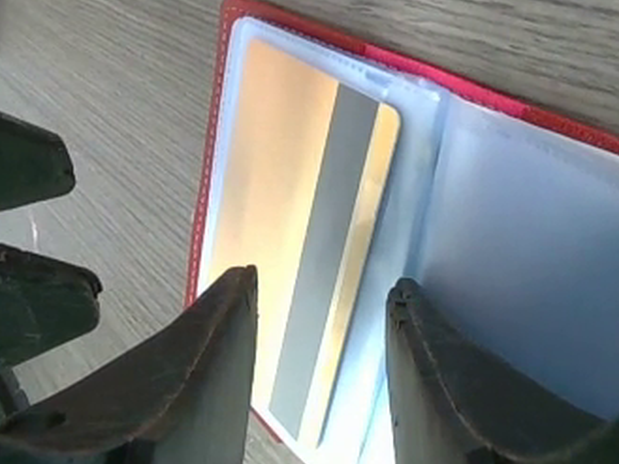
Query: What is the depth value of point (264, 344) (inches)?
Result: 7.5 inches
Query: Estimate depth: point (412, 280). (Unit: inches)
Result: 5.7 inches
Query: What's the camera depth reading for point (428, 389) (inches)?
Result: 3.4 inches
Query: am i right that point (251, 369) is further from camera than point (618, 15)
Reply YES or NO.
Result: YES
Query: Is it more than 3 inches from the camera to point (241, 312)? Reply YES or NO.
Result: YES
